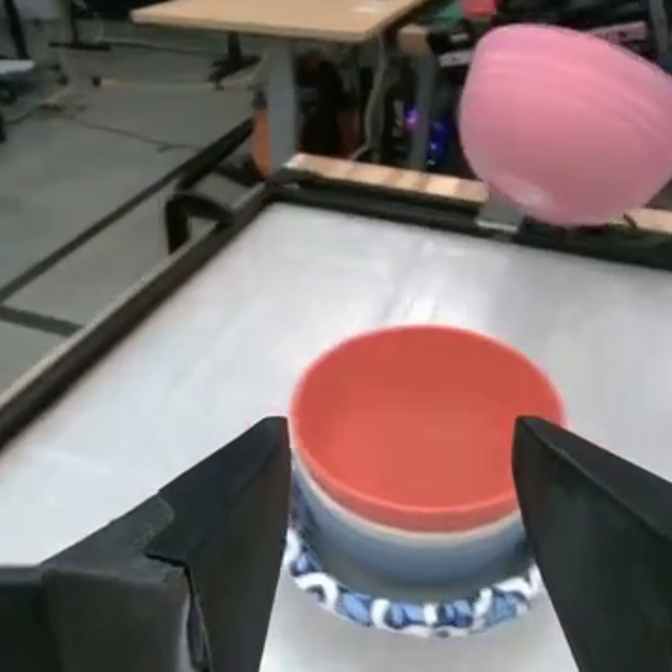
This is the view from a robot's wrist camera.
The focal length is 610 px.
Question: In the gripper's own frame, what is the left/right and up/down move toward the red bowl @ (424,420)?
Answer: right: 40 millimetres / down: 126 millimetres

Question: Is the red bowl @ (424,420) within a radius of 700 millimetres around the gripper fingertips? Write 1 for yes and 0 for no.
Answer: 1

